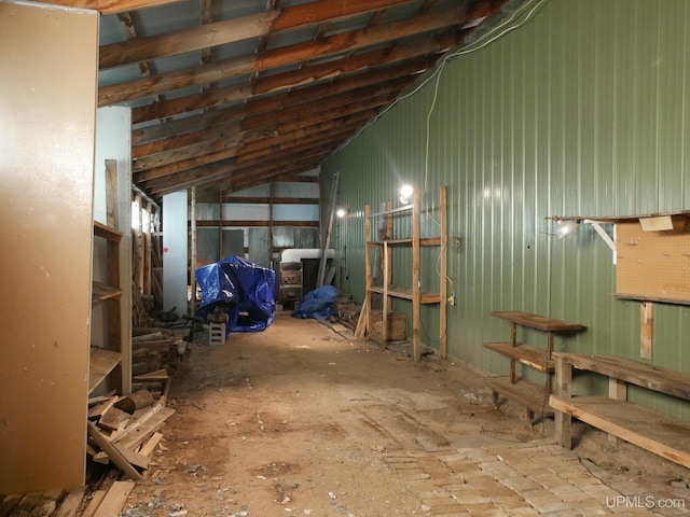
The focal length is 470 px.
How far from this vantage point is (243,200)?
1325 cm

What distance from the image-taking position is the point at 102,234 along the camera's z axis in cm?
366

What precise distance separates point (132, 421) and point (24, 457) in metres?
1.04

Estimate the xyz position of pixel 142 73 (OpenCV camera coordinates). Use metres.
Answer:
(-1.87, -1.71, 4.35)

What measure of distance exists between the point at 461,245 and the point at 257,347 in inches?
142

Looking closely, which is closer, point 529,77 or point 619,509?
point 619,509

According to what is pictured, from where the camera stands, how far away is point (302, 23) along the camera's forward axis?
4027 millimetres

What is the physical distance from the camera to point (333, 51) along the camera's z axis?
15.9ft

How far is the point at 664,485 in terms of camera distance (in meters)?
2.81

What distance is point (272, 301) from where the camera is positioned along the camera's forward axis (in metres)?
9.13

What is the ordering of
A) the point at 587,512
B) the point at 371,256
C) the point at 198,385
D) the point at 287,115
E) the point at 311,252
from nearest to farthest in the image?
the point at 587,512
the point at 198,385
the point at 287,115
the point at 371,256
the point at 311,252

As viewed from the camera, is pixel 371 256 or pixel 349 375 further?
pixel 371 256

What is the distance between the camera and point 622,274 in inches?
134

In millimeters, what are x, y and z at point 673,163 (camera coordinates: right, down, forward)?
(2192, -637, 3141)

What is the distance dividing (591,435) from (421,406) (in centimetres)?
149

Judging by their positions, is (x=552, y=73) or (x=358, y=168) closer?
(x=552, y=73)

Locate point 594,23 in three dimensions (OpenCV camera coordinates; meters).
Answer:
(2.01, -1.90, 3.79)

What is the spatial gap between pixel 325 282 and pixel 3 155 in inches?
376

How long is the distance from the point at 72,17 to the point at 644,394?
4.40m

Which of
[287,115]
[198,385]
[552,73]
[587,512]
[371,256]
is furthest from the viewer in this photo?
[371,256]

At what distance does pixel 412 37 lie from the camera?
5762 mm

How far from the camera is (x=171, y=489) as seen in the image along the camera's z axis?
9.27ft

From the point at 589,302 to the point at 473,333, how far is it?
1884 mm
